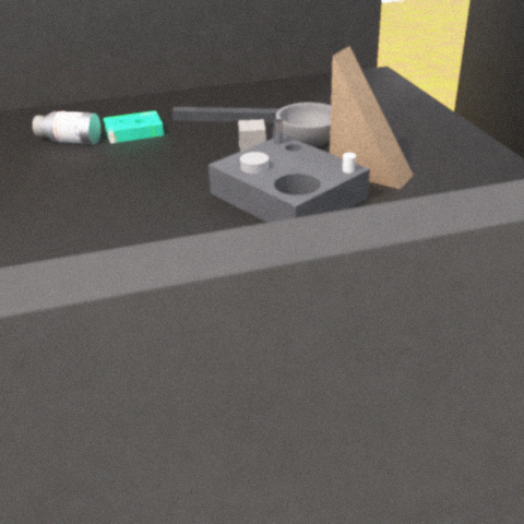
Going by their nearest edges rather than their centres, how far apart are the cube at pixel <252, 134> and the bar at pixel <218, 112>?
7.8 cm
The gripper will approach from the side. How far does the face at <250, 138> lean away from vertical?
0 deg
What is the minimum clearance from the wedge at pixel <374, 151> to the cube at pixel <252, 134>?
10.6 cm
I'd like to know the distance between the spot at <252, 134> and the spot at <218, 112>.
13.8 cm
